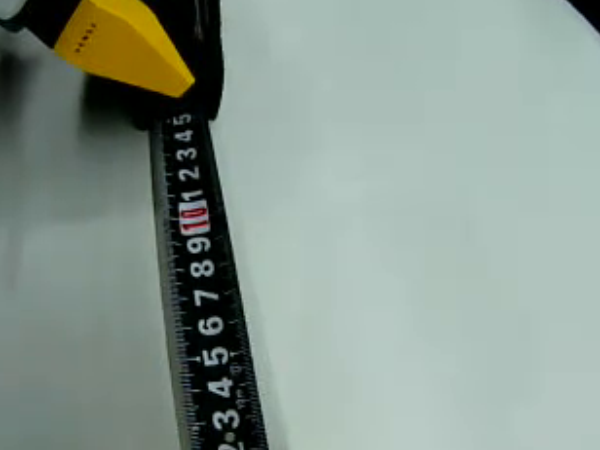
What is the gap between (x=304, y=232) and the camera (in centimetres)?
16.0

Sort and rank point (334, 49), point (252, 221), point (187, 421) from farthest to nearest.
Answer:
point (334, 49) > point (252, 221) > point (187, 421)

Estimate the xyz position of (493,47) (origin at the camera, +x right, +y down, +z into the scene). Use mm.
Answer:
(135, -123, 243)

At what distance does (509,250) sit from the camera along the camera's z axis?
0.171 metres

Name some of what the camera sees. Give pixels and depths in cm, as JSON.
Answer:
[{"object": "blade", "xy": [203, 308], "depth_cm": 12.1}]

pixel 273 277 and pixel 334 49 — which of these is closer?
pixel 273 277

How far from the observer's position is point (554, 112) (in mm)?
225

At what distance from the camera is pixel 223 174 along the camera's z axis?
0.167 meters

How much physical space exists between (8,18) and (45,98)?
82 mm

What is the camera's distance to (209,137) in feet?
0.523

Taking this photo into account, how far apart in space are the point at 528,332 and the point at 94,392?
0.175 m

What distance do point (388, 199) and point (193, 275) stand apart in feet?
0.291

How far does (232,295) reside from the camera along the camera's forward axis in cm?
12.3

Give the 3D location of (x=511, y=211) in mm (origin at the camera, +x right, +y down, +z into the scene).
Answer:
(102, -9, 181)

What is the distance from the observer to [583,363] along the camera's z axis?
15.3 cm

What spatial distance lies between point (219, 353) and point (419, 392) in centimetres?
7.6

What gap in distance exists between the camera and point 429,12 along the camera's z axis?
24.7cm

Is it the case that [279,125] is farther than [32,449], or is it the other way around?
[279,125]
